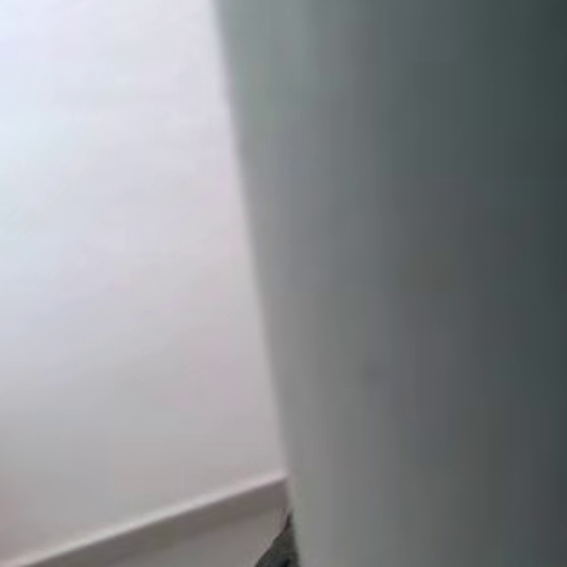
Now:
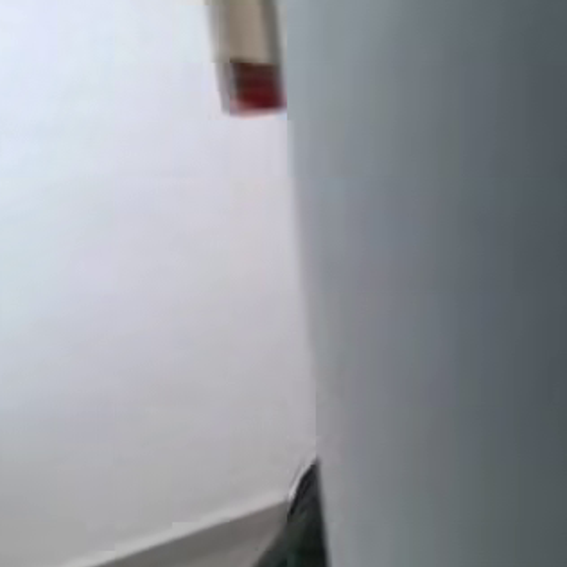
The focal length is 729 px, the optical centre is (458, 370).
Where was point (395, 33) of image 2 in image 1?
out of view
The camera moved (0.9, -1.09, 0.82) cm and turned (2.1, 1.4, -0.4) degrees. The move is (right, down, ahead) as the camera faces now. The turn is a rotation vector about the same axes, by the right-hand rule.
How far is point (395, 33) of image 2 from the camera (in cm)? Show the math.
Same point in image 1: out of view, so can't triangulate
Estimated depth ≈ 4.2 cm
